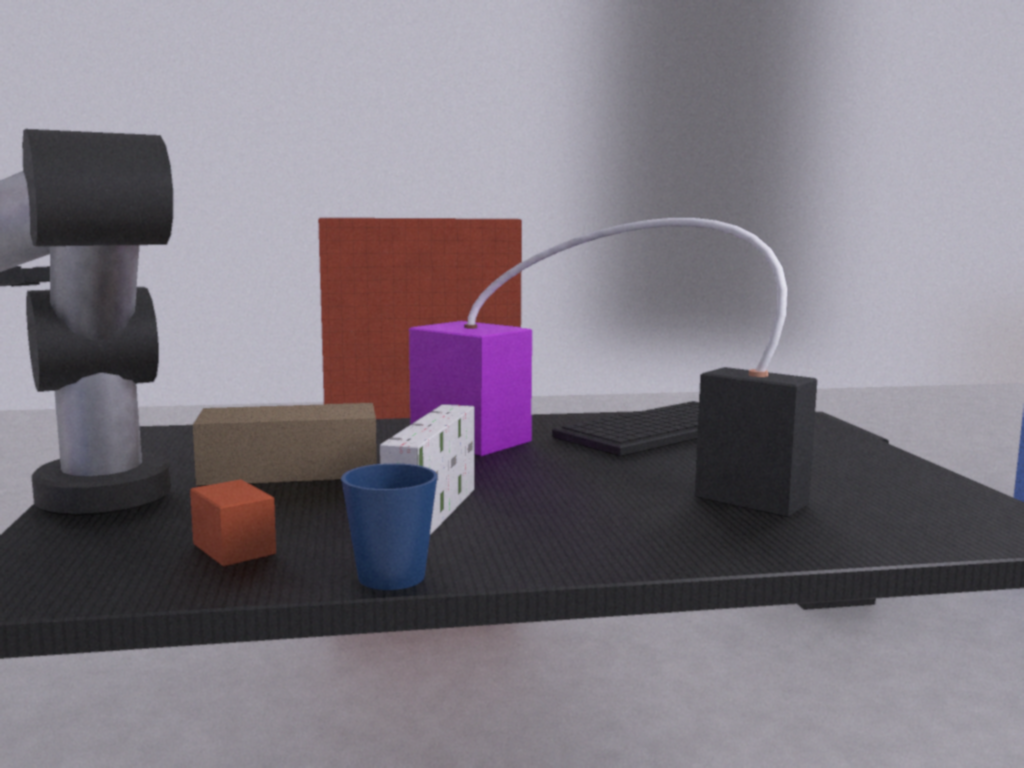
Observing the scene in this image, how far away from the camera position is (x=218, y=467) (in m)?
1.05

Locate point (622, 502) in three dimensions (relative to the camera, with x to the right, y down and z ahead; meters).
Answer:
(0.119, 0.128, 1.001)

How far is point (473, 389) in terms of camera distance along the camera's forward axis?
1.17 metres

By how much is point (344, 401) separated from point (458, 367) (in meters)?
1.23

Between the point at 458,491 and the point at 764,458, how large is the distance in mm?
320

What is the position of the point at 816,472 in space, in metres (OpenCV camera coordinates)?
(0.368, 0.107, 1.123)

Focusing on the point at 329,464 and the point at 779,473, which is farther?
the point at 329,464

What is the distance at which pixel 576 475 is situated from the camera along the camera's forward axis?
1.10m

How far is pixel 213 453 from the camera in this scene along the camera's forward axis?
104.5cm

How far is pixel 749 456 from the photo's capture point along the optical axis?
0.97m

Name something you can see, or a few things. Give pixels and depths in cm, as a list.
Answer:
- cup (390, 522): 74.7 cm

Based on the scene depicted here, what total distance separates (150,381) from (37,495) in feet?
0.52

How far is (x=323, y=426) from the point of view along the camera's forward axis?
106.3cm

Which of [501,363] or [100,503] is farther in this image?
[501,363]

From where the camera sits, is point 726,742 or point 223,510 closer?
point 223,510

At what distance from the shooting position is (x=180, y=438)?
126.4cm

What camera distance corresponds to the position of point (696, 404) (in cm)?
143.3

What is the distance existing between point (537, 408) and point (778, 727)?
11.004 ft
